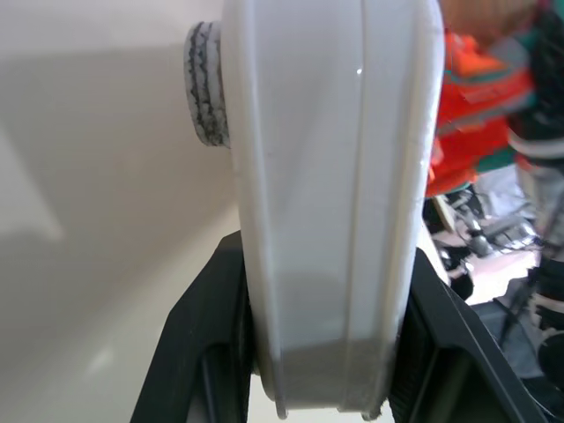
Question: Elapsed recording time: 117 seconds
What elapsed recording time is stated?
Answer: The stated elapsed recording time is 117 seconds.

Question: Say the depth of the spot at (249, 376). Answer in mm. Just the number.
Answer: 70

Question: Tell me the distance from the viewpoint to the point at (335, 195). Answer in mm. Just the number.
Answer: 57

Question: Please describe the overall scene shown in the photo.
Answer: A long, pale grey or white object with rounded edges occupies the centre of the view, with two dark gripper fingers at its lower end. A smooth, light-coloured surface fills the left side, and a round piece with a speckled edge is visible beside the object. On the right, the background is blurred and cluttered, with red, green and dark items.

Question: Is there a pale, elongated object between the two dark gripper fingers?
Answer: Yes, there is.

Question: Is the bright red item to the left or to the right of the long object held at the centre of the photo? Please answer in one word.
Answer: Right

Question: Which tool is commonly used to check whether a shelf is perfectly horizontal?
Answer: A spirit level

